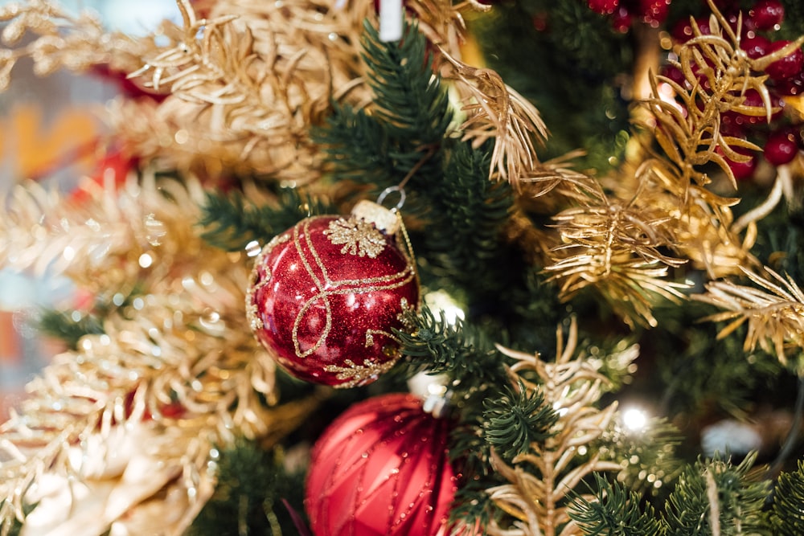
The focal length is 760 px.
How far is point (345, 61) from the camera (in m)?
0.410
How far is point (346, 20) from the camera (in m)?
0.389
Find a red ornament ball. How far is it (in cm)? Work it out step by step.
Position in the image: (333, 298)
Opposite edges: (301, 378), (371, 203)
Apparent span = sqrt((371 - 301)^2 + (378 - 203)^2) = 188 px
Physical span ≈ 8.0 cm
Distance from the camera = focal length * physical span / apparent span = 760 * 8.0 / 188 = 32.3 cm
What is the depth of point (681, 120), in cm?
29.3
